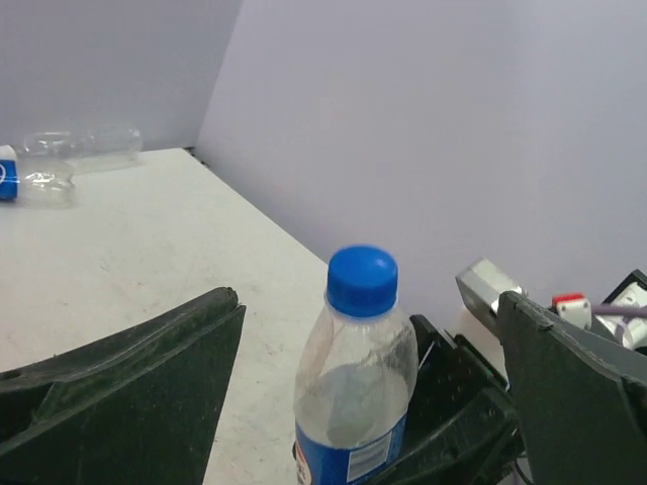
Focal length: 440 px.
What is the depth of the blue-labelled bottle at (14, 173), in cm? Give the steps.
Physical size ~ 5.4 cm
Opposite edges: (14, 160), (14, 199)
Size in the image = 199 - 160 = 39 px
Depth = focal length * physical size / size in the image = 440 * 5.4 / 39 = 60.9 cm
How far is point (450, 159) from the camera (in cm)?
76.0
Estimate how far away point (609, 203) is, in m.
0.690
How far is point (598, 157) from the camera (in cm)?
67.8
